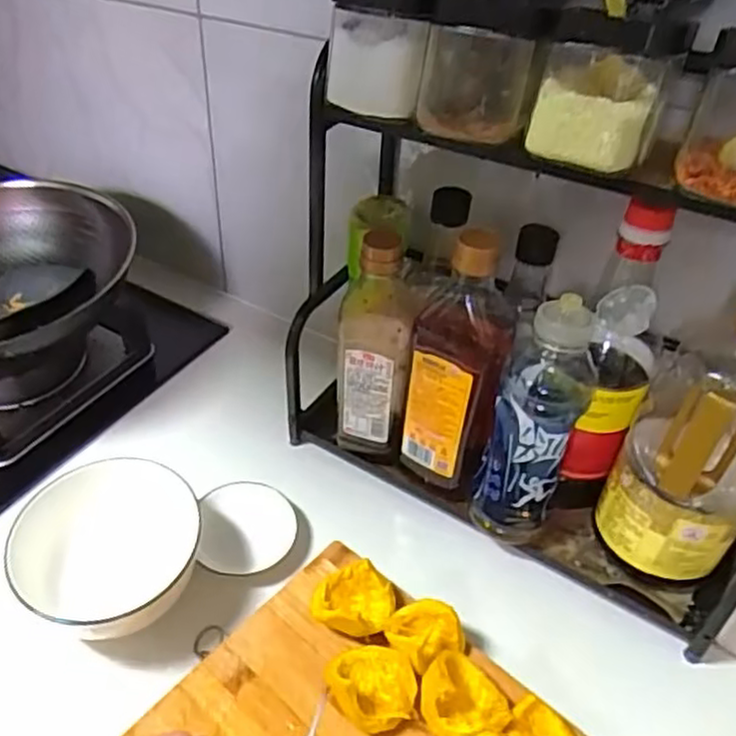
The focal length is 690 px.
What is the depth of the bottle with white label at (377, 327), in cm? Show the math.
Edge pixels: (390, 228), (359, 453)
Physical span: about 20.1 cm
Apparent span = sqrt((390 - 359)^2 + (453 - 228)^2) = 227 px
Distance from the camera = focal length * physical span / apparent span = 690 * 20.1 / 227 = 61.1 cm
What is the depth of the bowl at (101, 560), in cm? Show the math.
Edge pixels: (4, 545), (198, 545)
Physical span: about 16.0 cm
Apparent span = 198 - 4 = 194 px
Distance from the camera = focal length * physical span / apparent span = 690 * 16.0 / 194 = 56.9 cm
